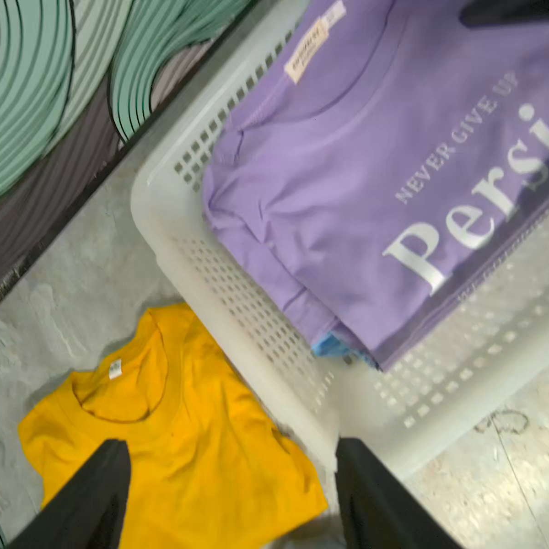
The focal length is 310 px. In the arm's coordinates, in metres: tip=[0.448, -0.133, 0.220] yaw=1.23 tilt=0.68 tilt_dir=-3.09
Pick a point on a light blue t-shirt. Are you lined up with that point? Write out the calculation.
Light blue t-shirt: pixel (332, 344)
Going straight down, the gripper lands at: (283, 386)
Error right in the image ≈ 0.031 m
Error up in the image ≈ 0.021 m
Image right, in the arm's axes = (cos(yaw), sin(yaw)) = (cos(1.23), sin(1.23)) = (0.334, 0.942)
Image up, in the arm's axes = (-sin(yaw), cos(yaw)) = (-0.942, 0.334)
Move = error right × image right + error up × image up = 0.031 × (0.334, 0.942) + 0.021 × (-0.942, 0.334) = (-0.009, 0.036) m
New position = tip + move = (0.448, -0.133) + (-0.009, 0.036) = (0.439, -0.097) m
Length of the move = √((-0.009)² + 0.036²) = 0.037 m
Lined up (within 0.02 m)? 0.037 ≥ 0.02, so no
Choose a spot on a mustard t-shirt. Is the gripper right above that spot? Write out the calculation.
Mustard t-shirt: pixel (191, 442)
Going straight down, the gripper lands at: (283, 386)
Error right in the image ≈ -0.107 m
Error up in the image ≈ -0.069 m
Image right, in the arm's axes = (cos(yaw), sin(yaw)) = (cos(1.23), sin(1.23)) = (0.334, 0.942)
Image up, in the arm's axes = (-sin(yaw), cos(yaw)) = (-0.942, 0.334)
Move = error right × image right + error up × image up = -0.107 × (0.334, 0.942) + (-0.069) × (-0.942, 0.334) = (0.029, -0.124) m
New position = tip + move = (0.448, -0.133) + (0.029, -0.124) = (0.477, -0.257) m
Length of the move = √(0.029² + (-0.124)²) = 0.127 m
Lined up (within 0.02 m)? 0.127 ≥ 0.02, so no
